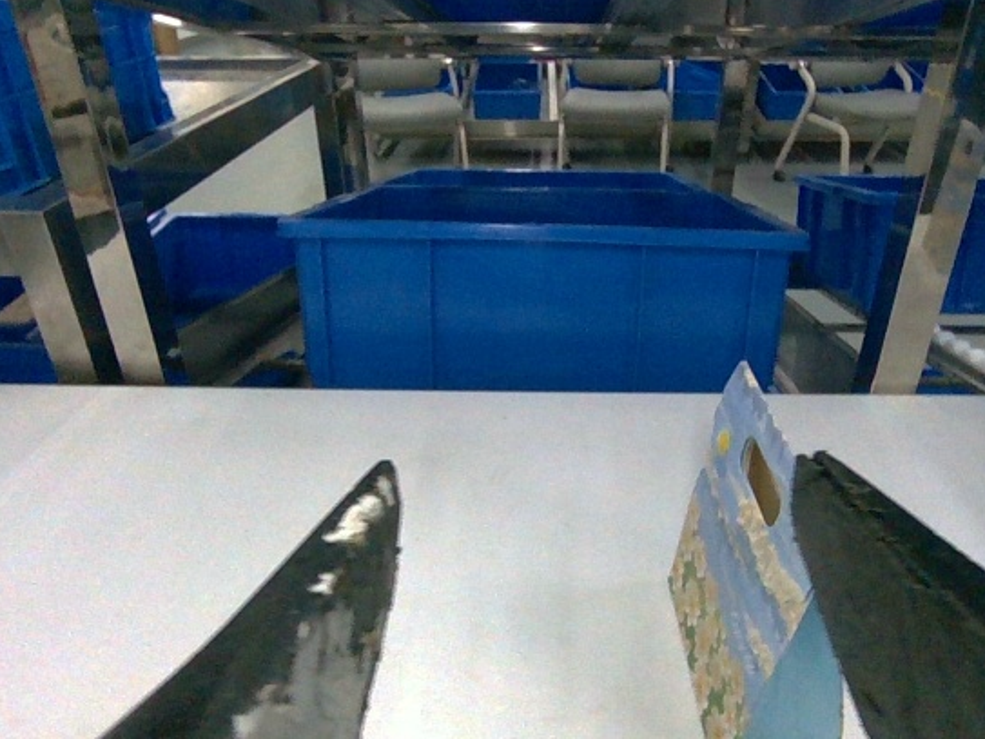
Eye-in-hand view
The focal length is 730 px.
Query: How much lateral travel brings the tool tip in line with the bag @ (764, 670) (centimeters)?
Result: 8.6 right
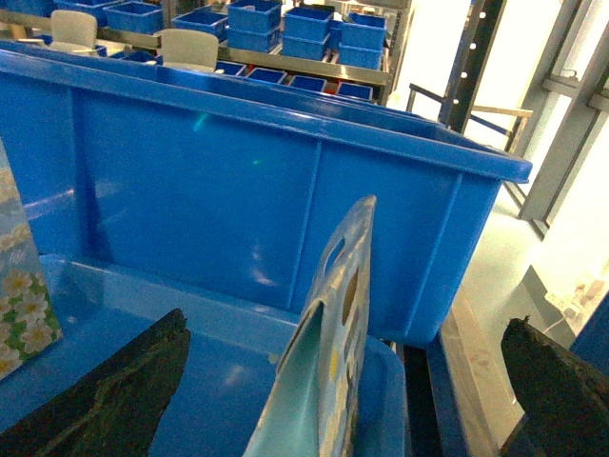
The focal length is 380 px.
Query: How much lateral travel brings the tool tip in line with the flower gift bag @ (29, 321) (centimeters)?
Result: 20.4 left
